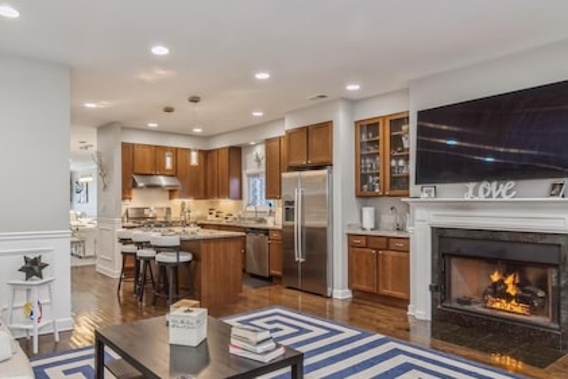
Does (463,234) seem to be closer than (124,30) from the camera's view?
No

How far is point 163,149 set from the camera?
7699 millimetres

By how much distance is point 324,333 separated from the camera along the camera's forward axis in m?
4.04

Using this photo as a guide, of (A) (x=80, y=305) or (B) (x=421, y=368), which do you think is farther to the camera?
(A) (x=80, y=305)

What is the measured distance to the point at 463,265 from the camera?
185 inches

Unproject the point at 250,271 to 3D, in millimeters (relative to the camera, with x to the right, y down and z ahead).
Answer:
(-569, 1358, 7081)

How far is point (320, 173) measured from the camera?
229 inches

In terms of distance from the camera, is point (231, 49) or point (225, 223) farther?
point (225, 223)

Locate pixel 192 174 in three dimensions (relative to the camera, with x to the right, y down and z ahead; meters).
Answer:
(-1.76, -0.28, 8.20)

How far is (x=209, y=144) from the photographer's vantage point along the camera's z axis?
8.47 meters

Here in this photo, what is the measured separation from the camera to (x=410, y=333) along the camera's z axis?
4.17m

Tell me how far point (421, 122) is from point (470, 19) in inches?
59.0

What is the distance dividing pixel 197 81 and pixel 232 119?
7.15 ft

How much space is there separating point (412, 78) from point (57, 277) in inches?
166

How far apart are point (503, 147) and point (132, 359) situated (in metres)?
3.67

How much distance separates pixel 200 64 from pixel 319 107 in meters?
2.21

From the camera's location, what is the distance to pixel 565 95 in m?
3.91

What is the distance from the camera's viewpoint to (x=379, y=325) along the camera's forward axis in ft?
14.5

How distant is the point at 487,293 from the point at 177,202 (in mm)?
5571

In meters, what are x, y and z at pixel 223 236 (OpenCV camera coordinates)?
(-0.76, 0.59, 5.32)

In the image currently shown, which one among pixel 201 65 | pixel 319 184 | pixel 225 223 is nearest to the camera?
pixel 201 65

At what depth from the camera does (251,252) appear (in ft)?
23.1

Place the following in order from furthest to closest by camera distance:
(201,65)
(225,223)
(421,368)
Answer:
1. (225,223)
2. (201,65)
3. (421,368)
